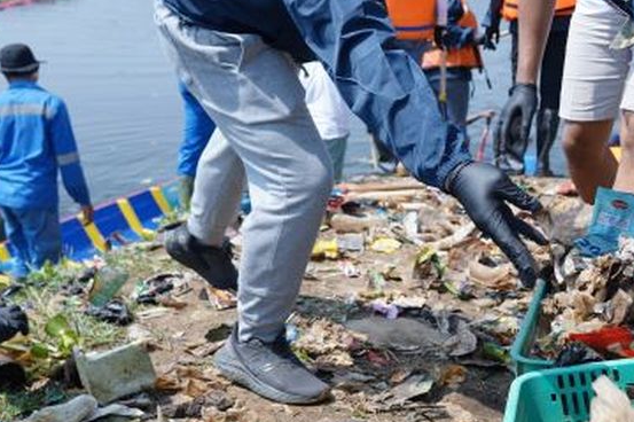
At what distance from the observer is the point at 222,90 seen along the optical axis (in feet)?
9.51

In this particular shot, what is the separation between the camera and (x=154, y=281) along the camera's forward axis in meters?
4.26

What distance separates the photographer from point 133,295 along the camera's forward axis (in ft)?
13.8

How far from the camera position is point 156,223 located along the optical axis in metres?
7.21

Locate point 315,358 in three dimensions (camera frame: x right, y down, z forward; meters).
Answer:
(0.00, 0.55, 3.34)

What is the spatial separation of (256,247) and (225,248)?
788 mm

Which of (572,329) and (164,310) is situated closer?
(572,329)

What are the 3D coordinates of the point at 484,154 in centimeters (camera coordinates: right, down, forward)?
(160, -54, 837)

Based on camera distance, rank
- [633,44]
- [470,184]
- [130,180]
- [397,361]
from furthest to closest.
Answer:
[130,180], [397,361], [633,44], [470,184]

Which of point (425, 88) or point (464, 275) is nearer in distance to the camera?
point (425, 88)

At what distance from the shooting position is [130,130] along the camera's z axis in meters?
12.0

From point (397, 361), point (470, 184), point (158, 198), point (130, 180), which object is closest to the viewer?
point (470, 184)

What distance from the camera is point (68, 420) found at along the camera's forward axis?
2806 mm

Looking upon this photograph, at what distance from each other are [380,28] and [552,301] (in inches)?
47.2

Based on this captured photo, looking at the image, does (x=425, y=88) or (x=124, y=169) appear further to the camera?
(x=124, y=169)

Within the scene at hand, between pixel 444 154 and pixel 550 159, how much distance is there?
648 cm

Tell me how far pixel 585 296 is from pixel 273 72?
121 centimetres

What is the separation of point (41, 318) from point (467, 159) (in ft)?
8.03

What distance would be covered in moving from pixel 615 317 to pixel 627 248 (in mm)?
240

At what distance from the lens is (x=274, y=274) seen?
2.87 metres

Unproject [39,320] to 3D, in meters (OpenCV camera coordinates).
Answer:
(-1.15, 0.46, 3.86)

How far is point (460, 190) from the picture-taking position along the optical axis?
203 cm

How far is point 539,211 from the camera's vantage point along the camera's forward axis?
86.0 inches
